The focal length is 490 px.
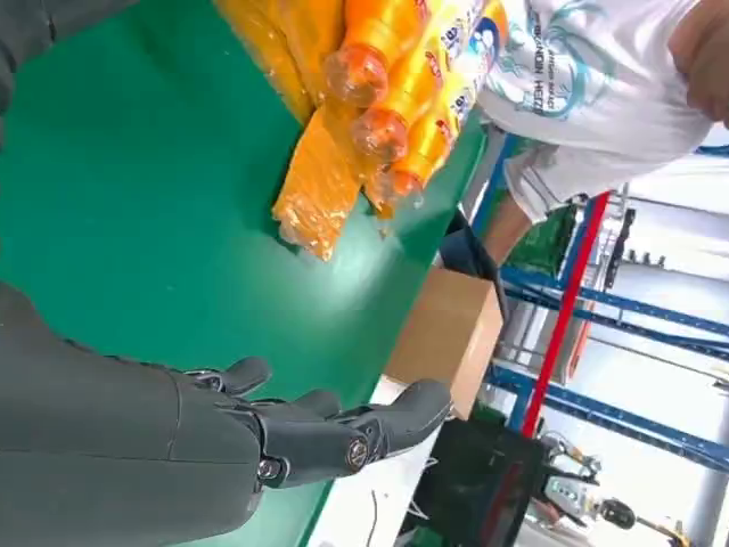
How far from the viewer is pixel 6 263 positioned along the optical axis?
0.914 ft

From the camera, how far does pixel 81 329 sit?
1.089 feet

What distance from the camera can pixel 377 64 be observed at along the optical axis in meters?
0.44

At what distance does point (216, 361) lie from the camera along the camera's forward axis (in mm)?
465

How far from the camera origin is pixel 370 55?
44.1 cm

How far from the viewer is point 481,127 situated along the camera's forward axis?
0.96 meters

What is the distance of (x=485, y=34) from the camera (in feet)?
2.15

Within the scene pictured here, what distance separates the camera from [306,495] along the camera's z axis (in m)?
0.72

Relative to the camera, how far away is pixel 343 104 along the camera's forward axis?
1.691 feet

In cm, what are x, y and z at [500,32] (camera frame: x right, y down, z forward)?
(18.2, -32.5, 67.6)
